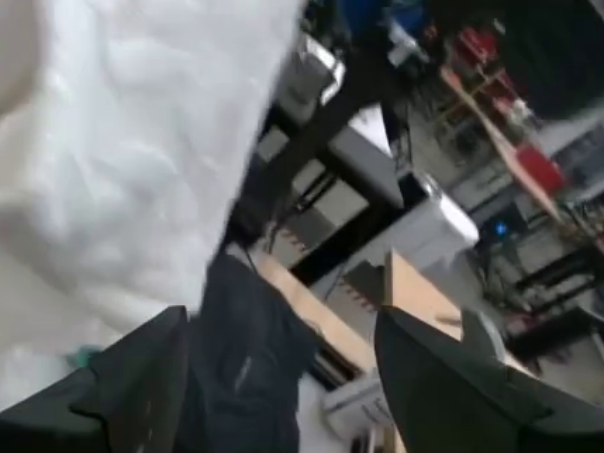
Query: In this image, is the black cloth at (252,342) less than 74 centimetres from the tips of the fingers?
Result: yes
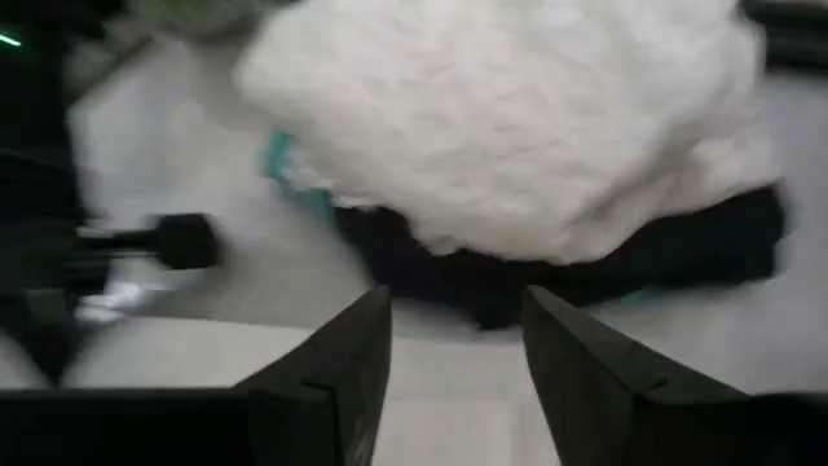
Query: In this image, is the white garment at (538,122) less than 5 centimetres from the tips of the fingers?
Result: no
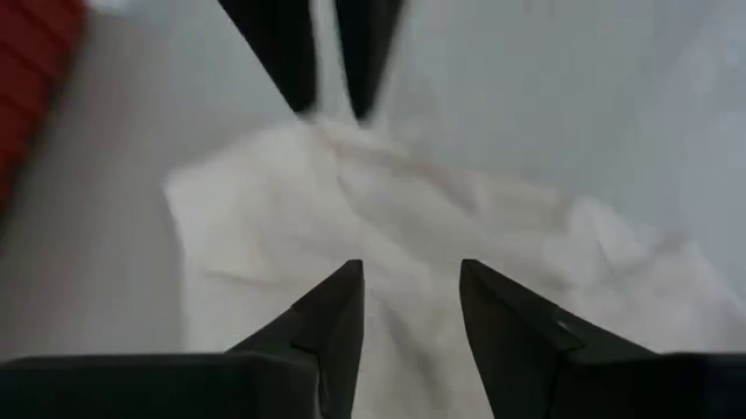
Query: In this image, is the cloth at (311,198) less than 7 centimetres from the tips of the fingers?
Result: no
